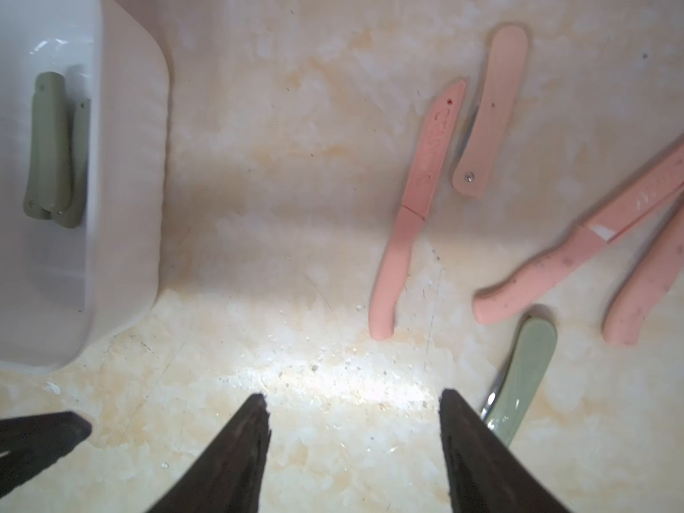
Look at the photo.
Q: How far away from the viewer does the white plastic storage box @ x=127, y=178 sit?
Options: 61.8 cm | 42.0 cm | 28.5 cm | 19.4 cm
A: 19.4 cm
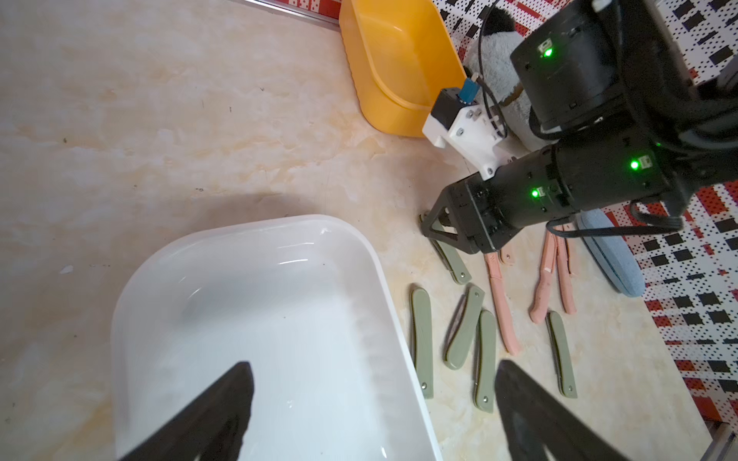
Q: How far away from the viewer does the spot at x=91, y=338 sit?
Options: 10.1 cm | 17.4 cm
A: 17.4 cm
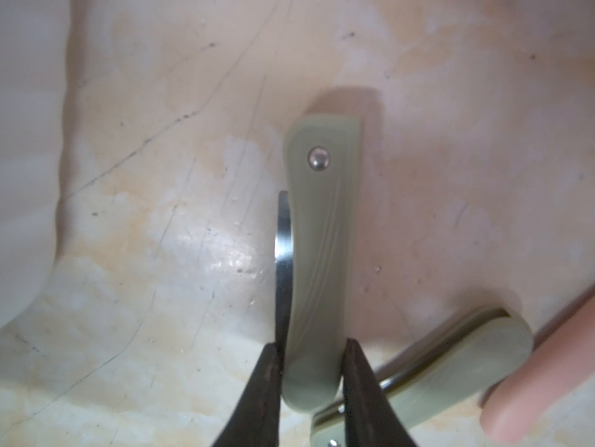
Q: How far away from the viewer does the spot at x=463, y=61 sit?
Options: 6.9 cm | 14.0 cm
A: 6.9 cm
